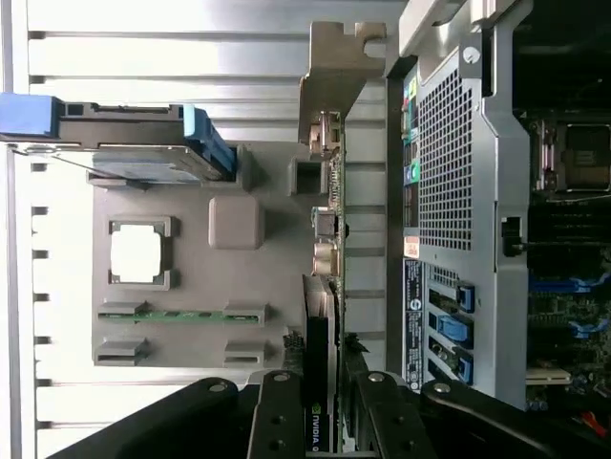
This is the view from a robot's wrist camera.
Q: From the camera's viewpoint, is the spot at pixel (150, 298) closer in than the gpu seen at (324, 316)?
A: Nope
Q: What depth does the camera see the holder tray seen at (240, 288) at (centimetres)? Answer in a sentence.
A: The depth of the holder tray seen at (240, 288) is 34.8 centimetres.
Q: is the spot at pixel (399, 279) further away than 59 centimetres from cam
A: Nope
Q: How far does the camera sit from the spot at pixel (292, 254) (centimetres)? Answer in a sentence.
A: The spot at pixel (292, 254) has a depth from the camera of 35.0 centimetres.
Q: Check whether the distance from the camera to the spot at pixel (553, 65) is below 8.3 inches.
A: Nope
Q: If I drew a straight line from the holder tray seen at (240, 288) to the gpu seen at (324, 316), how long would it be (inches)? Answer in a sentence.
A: Going straight from the holder tray seen at (240, 288) to the gpu seen at (324, 316) covers 8.7 inches.
